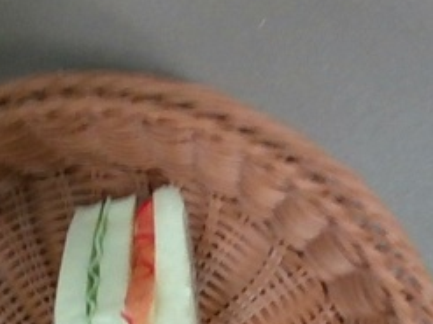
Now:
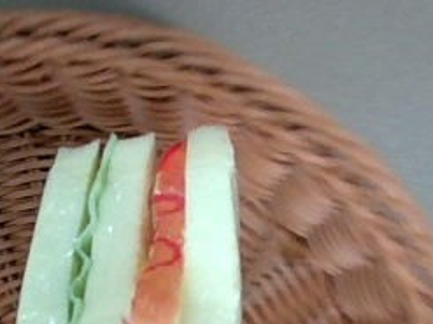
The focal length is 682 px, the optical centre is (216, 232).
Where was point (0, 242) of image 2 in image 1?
[42, 267]
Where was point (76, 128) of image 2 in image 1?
[105, 168]
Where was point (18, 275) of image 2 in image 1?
[55, 294]
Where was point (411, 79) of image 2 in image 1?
[383, 114]
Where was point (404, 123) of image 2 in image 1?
[379, 151]
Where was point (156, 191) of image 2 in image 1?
moved
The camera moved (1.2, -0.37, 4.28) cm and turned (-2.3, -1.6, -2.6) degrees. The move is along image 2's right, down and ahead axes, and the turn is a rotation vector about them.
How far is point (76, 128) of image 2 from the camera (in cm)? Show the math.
In image 1: (105, 168)
Lens distortion: small
Without the rotation = (105, 168) rotated by (2.3, 1.6, 2.6) degrees = (128, 136)
Parallax in x = 128 - 76 = 52 px
Pixels from centre = 128 - 216 = -88 px
Depth = (focal length × move right - pixels from centre × move ahead) / parallax = (682 × 1.2 - (-88) × 4.28) / 52 = (818.4 - (-376.64)) / 52 = 1195.04 / 52 = 23.0 cm
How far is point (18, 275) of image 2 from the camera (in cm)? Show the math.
In image 1: (55, 294)
Lens distortion: small
Without the rotation = (55, 294) rotated by (2.3, 1.6, 2.6) degrees = (73, 259)
Parallax in x = 73 - 18 = 55 px
Pixels from centre = 73 - 216 = -143 px
Depth = (focal length × move right - pixels from centre × move ahead) / parallax = (682 × 1.2 - (-143) × 4.28) / 55 = (818.4 - (-612.04)) / 55 = 1430.44 / 55 = 26.0 cm
